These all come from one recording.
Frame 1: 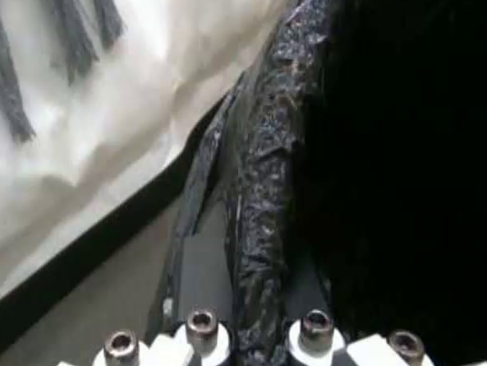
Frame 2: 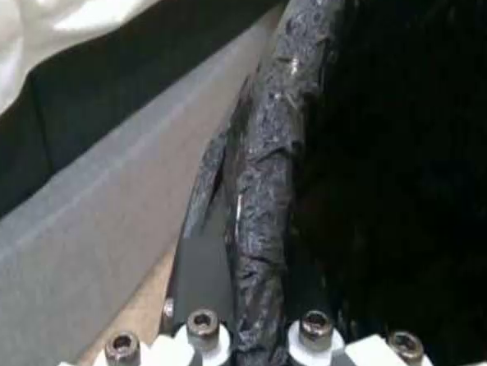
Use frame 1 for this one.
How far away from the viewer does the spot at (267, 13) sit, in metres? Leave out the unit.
0.533
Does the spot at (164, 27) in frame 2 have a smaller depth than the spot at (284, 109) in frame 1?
No.
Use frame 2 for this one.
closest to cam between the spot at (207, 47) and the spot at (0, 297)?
spot at (0, 297)
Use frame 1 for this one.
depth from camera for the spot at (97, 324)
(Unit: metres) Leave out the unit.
0.482
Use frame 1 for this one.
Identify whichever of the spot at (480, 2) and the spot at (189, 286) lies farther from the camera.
spot at (480, 2)
